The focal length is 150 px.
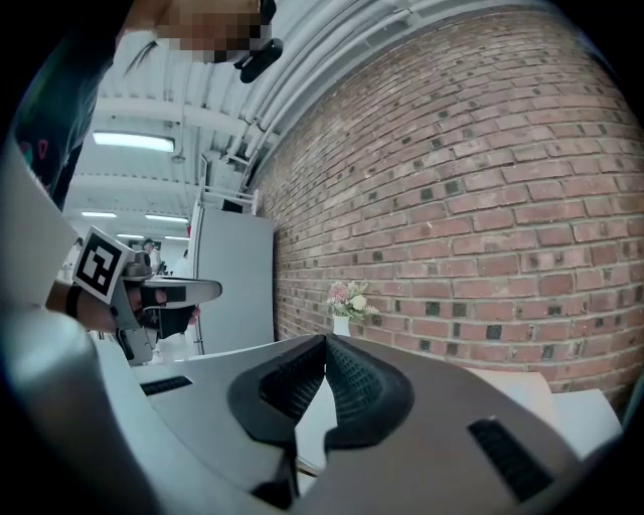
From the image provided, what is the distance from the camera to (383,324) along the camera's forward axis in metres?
0.513

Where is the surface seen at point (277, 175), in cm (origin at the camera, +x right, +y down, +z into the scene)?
(-47.1, -84.3, 138.8)

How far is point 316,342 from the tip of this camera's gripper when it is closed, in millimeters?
11

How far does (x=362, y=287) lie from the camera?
1.980ft

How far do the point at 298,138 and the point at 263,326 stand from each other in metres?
1.581

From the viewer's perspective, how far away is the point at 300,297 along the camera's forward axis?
92.6cm

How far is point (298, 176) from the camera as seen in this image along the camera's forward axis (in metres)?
1.058

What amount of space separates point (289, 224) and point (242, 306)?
0.660 meters

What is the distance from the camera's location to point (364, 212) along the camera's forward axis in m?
0.607

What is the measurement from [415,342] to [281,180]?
1492 millimetres

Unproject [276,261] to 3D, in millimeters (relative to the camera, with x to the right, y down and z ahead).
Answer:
(-393, 12, 1221)

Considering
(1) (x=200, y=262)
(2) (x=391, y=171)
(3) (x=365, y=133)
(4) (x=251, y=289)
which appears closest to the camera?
(2) (x=391, y=171)

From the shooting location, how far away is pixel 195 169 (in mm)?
2121

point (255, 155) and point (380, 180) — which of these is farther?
point (255, 155)

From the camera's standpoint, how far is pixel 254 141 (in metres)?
1.380

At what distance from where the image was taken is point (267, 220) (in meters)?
1.104

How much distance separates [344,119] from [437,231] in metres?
0.852

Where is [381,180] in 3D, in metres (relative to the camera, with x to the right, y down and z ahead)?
(0.229, -0.316, 0.551)

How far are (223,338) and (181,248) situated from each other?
15.225ft

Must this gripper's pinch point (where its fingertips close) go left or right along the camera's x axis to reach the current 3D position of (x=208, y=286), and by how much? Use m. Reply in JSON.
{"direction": "left", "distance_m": 0.155}

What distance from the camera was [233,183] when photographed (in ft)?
7.256

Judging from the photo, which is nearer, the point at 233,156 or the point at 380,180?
the point at 380,180

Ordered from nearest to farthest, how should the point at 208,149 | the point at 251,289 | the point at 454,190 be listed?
the point at 454,190 < the point at 251,289 < the point at 208,149

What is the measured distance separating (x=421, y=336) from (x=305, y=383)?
490 mm

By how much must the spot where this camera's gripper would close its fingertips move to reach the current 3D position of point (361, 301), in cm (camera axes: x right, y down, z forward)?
(12.2, 7.5, 34.9)

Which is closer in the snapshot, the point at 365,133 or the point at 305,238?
the point at 365,133

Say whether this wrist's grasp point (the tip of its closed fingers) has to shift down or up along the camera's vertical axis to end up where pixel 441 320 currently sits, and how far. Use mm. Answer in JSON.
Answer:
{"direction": "down", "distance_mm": 128}
